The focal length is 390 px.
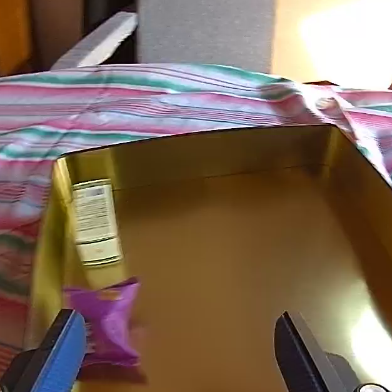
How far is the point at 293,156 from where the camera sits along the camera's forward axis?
0.381 metres

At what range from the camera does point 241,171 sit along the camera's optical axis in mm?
385

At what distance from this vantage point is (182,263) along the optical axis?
0.304 metres

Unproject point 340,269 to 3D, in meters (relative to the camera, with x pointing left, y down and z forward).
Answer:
(-0.118, 0.059, 0.294)

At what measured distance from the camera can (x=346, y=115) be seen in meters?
0.442

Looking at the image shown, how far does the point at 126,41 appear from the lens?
1026 mm

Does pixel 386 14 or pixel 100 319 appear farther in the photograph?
pixel 386 14

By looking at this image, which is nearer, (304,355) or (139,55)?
(304,355)

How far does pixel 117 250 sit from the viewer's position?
0.298 metres

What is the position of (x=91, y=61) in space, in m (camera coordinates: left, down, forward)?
(0.211, -0.278, 0.734)

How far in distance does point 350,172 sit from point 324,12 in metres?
0.739

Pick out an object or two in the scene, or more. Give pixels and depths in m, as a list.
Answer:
- snack packet [112,328]: 0.222 m
- tray [244,278]: 0.291 m

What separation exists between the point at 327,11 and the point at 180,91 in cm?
61.9

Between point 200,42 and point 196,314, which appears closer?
point 196,314

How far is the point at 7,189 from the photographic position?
37.8 cm

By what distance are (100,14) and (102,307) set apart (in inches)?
41.39

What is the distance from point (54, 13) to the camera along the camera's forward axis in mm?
1259

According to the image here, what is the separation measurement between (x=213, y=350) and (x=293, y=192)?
0.184 metres
